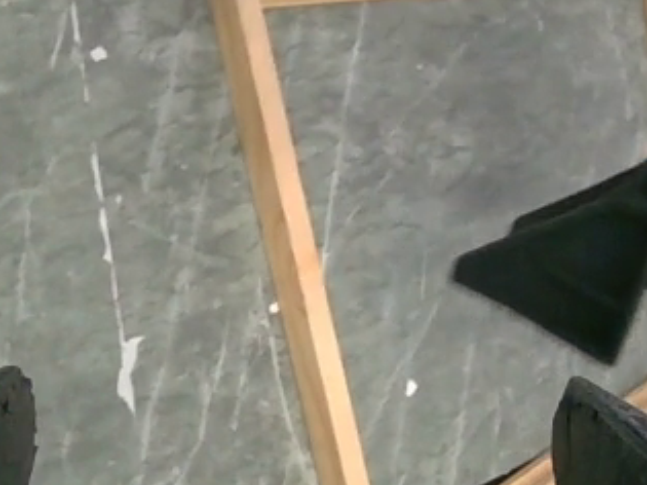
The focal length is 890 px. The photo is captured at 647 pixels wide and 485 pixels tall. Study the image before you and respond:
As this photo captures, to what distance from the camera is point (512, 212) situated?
0.57m

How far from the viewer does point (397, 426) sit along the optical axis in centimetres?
48.5

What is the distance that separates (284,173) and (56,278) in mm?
116

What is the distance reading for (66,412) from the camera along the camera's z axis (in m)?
0.36

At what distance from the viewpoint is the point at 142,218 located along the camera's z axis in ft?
1.27

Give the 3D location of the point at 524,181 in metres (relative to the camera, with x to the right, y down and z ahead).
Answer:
(0.130, -0.039, 0.576)

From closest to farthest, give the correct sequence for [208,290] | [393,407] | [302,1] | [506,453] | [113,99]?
[113,99] < [208,290] < [302,1] < [393,407] < [506,453]

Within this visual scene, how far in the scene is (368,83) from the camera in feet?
1.59

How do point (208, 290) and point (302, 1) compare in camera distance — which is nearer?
point (208, 290)

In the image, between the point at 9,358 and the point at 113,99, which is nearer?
the point at 9,358

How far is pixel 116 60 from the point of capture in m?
0.38

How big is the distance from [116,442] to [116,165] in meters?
0.12

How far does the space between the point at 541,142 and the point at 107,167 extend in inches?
12.57

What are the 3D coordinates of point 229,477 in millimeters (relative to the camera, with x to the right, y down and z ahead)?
(-44, 110, 410)

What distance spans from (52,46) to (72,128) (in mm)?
34

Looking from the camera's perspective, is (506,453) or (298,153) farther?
(506,453)

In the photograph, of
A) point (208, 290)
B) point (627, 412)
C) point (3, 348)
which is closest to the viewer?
point (627, 412)

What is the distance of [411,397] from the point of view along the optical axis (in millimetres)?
495

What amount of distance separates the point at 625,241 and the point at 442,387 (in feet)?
0.64

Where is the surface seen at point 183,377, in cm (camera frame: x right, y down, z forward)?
(-6.3, 6.1, 39.6)

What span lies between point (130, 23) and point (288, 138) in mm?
87

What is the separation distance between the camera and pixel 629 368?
65.5 centimetres

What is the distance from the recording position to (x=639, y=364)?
66.5cm
